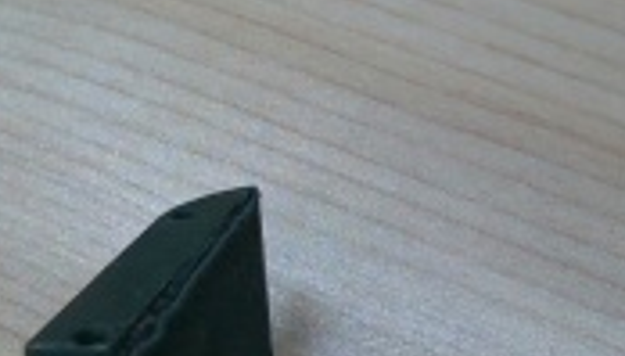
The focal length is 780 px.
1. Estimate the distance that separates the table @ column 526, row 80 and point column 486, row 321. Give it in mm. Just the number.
40
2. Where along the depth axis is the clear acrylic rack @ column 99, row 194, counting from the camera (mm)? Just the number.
not visible
